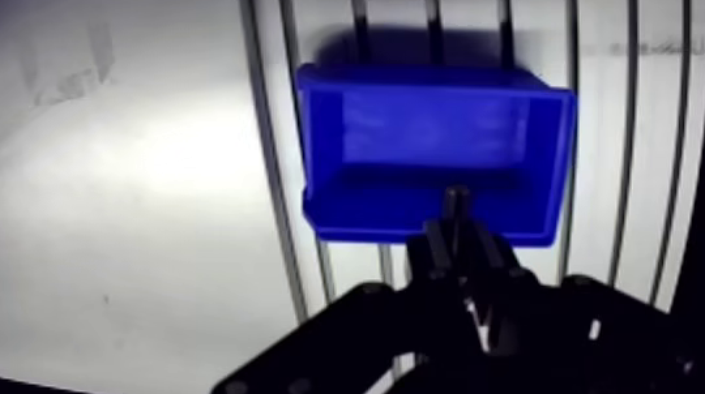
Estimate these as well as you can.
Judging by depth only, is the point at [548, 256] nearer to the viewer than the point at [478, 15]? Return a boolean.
False

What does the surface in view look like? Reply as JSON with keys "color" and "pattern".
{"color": "white", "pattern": "dark parallel lines"}

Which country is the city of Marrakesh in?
Morocco

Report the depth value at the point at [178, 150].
36.6 cm.

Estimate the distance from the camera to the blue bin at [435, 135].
35.8 cm.

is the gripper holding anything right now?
No, nothing visible in its jaws

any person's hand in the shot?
No, none visible

